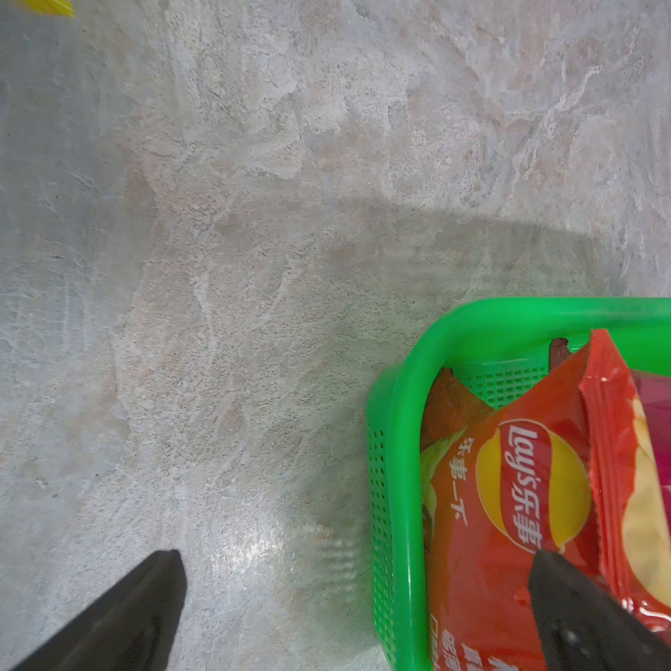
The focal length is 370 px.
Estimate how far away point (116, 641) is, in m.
0.072
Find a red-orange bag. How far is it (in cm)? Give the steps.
Location: (509, 501)
Edge pixels: (431, 521), (659, 487)
Apparent size = √((659 - 431)² + (521 - 487)²) = 231 px
Physical size ≈ 8.5 cm
Depth = focal length × physical size / apparent size = 370 × 8.5 / 231 = 13.6 cm
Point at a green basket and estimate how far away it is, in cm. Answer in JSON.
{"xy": [650, 327], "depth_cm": 27.4}
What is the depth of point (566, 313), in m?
0.212
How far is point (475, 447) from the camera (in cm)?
15.5
